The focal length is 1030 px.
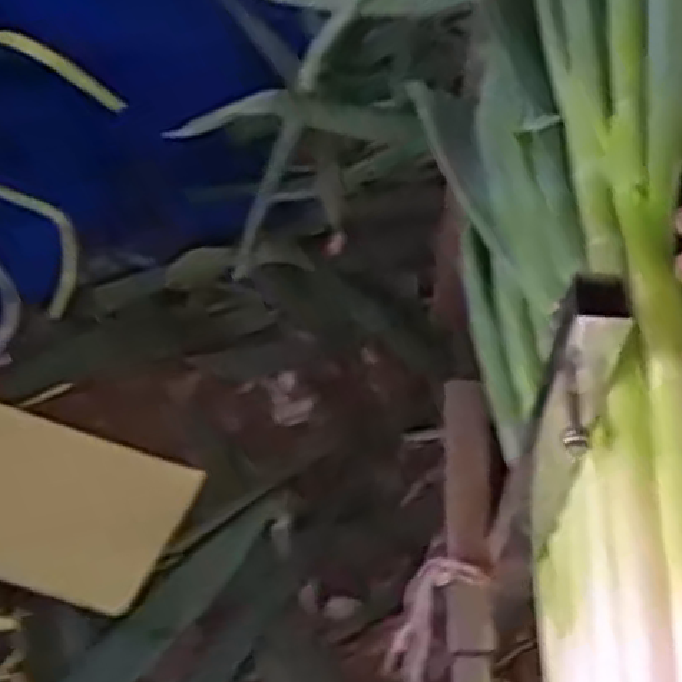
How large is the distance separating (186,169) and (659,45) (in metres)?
0.583

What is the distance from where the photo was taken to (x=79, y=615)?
0.768 metres

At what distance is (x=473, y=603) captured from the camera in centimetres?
57.9

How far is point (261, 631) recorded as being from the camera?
78.7 cm

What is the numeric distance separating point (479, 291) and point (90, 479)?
0.371m

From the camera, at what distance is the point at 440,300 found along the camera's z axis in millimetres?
978

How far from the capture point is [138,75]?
112.1 centimetres

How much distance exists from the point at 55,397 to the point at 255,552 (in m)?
0.218

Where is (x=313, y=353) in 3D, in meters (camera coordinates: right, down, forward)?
(-0.022, 0.014, 0.927)

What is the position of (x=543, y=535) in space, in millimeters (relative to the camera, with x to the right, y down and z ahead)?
(112, 107, 550)

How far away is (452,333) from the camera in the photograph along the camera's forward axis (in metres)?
0.965

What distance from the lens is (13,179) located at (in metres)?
0.944

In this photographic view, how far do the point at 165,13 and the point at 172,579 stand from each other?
0.631 metres

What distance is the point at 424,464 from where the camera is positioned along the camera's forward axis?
87.0cm

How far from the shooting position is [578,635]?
497mm

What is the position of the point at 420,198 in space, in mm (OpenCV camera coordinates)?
(85, -142, 1079)
